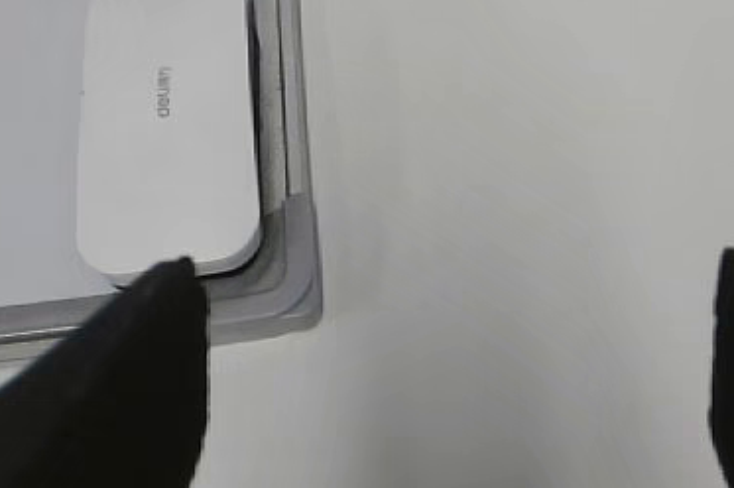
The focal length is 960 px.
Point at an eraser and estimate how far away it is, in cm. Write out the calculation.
Position in the image: (164, 128)
Opposite edges: (79, 135), (252, 125)
Span in the image = √((252 - 79)² + (135 - 125)²) = 173 px
Real span ≈ 6.1 cm
Distance from the camera = focal length · real span / span in the image = 960 · 6.1 / 173 = 33.8 cm
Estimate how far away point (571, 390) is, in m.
0.337
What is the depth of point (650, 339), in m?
0.349
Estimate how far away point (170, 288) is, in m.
0.107
